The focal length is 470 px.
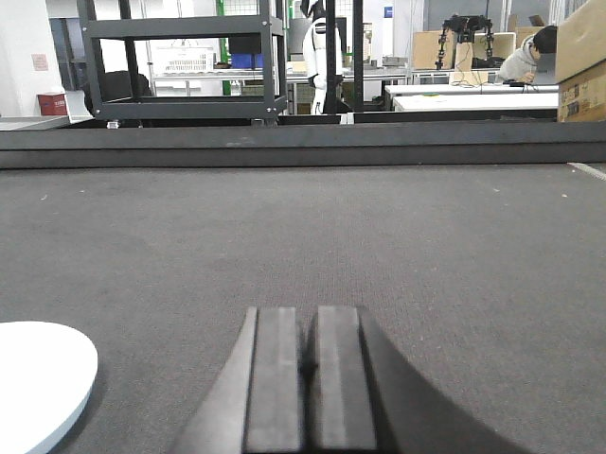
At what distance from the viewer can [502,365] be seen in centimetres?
35.2

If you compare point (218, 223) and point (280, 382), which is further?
point (218, 223)

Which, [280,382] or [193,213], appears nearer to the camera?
[280,382]

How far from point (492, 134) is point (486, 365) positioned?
0.669 meters

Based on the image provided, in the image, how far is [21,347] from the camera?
0.378 metres

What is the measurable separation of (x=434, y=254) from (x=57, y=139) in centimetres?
84.5

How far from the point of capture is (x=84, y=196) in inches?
32.63

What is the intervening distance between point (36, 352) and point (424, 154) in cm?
77.1

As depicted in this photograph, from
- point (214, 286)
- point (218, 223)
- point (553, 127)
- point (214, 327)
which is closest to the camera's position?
point (214, 327)

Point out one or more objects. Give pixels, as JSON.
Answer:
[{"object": "black frame cart", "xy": [181, 66]}, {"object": "seated person", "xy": [530, 57]}]

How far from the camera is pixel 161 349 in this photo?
15.04 inches

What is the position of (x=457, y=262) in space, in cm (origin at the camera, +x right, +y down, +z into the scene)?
(17.3, 5.8, 52.1)

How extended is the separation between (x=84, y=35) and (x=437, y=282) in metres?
1.607

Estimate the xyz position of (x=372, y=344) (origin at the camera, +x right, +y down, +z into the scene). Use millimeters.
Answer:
(14, 27, 95)

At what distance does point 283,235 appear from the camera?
616mm

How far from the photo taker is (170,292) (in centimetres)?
47.7

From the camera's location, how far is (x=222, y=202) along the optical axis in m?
0.763

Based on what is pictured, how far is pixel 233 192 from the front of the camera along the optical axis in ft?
2.691
